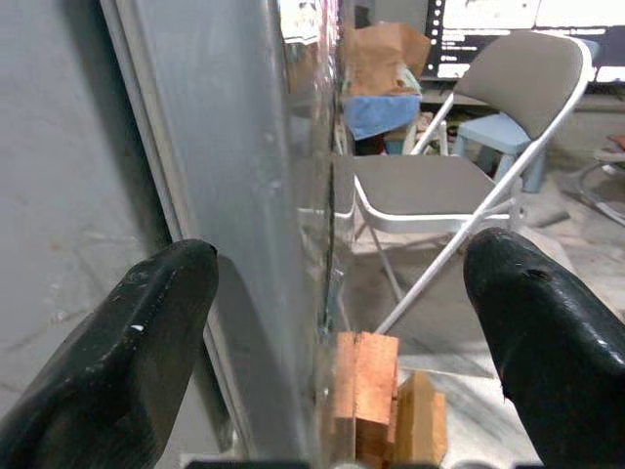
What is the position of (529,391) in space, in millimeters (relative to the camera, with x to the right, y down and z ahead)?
(38, 28, 71)

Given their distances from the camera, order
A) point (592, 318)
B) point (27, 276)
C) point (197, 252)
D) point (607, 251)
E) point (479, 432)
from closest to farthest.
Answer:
point (592, 318) → point (197, 252) → point (27, 276) → point (479, 432) → point (607, 251)

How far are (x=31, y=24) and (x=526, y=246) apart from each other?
11.9 centimetres

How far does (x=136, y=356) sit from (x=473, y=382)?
0.988 meters

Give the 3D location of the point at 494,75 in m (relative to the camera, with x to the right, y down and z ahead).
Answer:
(0.405, -0.363, 0.908)

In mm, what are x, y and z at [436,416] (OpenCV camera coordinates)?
(255, 394, 857)

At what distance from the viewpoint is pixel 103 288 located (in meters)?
0.110

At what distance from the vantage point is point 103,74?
88 millimetres

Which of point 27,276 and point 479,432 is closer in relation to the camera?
point 27,276

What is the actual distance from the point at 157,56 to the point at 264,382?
106mm

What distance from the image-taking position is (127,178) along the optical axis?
10.3cm

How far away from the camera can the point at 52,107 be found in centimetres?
9.3

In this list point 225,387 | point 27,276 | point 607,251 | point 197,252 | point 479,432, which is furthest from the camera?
point 607,251

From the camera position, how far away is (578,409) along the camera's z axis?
6.1 cm

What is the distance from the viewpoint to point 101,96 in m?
0.091

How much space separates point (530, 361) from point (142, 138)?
100 millimetres

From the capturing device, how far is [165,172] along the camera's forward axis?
9.5 centimetres

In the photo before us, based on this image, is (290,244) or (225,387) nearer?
(290,244)

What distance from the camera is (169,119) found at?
8.7cm

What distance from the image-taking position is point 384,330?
92.9 centimetres

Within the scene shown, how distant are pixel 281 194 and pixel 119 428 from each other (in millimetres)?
64

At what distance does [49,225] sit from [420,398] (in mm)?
867

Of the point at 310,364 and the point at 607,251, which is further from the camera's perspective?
the point at 607,251
